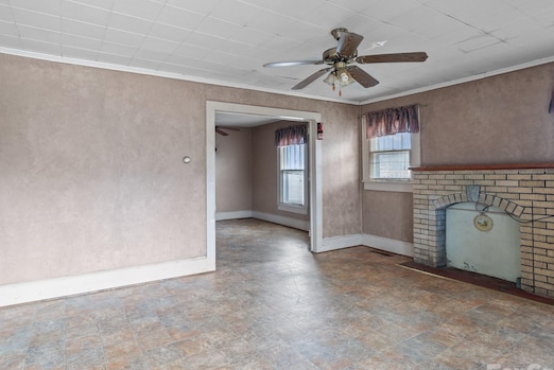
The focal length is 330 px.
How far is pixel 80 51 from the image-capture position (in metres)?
3.40

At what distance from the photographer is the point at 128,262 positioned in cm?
391

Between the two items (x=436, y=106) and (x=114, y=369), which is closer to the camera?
(x=114, y=369)

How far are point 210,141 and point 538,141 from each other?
3908mm

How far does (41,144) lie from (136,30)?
1.63 meters

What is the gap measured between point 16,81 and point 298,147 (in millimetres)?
5787

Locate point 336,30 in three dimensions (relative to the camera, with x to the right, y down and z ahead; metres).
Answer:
(0.52, -1.36, 3.04)

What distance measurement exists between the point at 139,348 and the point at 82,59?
3085mm

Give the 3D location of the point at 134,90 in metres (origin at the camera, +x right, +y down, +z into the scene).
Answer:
(-1.73, -1.13, 3.96)

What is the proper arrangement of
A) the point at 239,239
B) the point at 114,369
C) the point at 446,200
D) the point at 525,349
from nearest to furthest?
the point at 114,369, the point at 525,349, the point at 446,200, the point at 239,239

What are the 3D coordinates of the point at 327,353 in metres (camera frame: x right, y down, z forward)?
(0.37, 1.26, 2.44)

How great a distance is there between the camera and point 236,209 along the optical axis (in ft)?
31.5

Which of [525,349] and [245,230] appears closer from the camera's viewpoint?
[525,349]

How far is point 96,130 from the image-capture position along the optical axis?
146 inches

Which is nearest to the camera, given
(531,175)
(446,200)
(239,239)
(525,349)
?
(525,349)

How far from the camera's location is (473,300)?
140 inches

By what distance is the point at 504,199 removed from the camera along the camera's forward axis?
4.12m

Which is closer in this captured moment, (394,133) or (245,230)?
(394,133)

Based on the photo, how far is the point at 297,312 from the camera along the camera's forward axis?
3.18 metres

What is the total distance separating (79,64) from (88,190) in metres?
1.40

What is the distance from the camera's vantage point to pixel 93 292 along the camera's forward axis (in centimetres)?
363

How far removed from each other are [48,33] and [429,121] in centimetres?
487

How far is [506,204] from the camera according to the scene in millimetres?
4097
